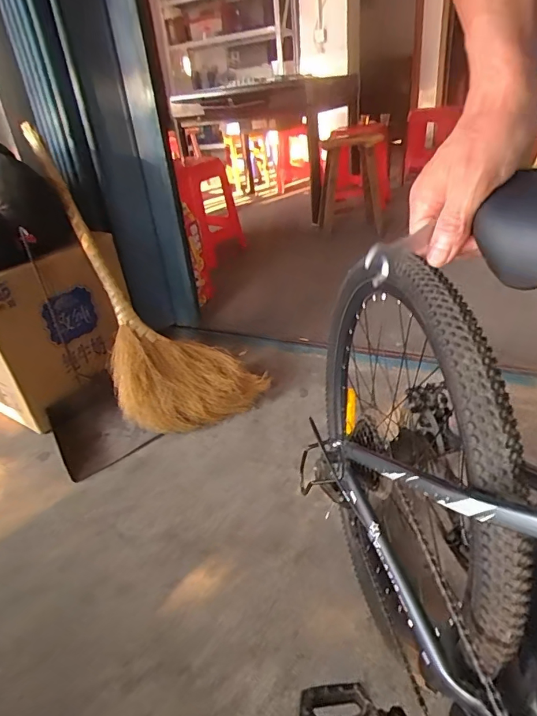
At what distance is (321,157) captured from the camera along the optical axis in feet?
8.239

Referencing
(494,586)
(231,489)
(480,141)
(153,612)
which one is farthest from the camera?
(231,489)

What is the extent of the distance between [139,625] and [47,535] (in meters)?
0.325

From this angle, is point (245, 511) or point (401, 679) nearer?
point (401, 679)

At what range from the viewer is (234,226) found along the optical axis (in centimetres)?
236.8

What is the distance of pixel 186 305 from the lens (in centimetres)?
164.5

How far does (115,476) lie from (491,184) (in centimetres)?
104.4

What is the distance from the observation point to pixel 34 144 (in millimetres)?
1263

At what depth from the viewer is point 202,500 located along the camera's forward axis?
101.4cm

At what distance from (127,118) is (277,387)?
93.8 centimetres

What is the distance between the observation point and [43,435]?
4.176ft

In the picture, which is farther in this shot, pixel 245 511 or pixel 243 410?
pixel 243 410

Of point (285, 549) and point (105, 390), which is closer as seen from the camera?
point (285, 549)

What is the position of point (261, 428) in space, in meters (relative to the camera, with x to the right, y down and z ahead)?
(-0.018, 0.191, 1.208)

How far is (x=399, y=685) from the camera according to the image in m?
0.670

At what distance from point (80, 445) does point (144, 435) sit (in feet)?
0.559

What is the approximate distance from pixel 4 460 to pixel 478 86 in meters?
1.329

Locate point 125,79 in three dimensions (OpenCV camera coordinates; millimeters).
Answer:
(-425, -827, 1332)

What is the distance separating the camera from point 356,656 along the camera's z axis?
0.708 metres

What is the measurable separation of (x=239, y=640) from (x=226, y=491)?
0.326 m

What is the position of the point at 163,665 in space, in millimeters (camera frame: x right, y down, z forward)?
(-173, 506, 737)

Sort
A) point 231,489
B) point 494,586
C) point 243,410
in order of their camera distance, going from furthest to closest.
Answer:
point 243,410 > point 231,489 > point 494,586

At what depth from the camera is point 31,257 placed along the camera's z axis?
1.068m
